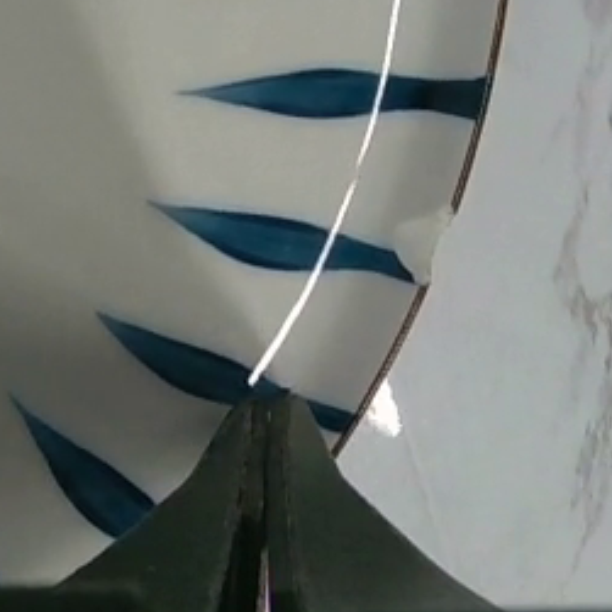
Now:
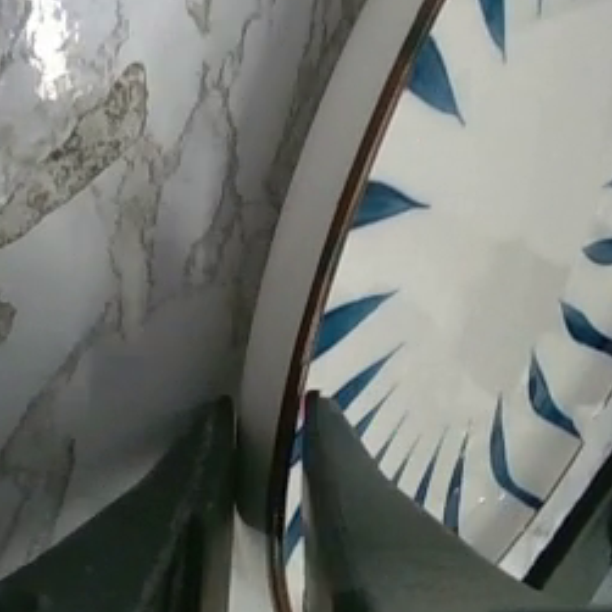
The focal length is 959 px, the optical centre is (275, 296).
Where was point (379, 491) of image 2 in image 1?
on the gripper
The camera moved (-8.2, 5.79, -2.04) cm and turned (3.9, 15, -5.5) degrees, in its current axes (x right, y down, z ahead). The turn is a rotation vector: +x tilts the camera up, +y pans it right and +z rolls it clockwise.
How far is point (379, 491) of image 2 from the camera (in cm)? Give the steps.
Same point in image 1: it moves with the camera, so can't triangulate
Depth ≈ 10.1 cm
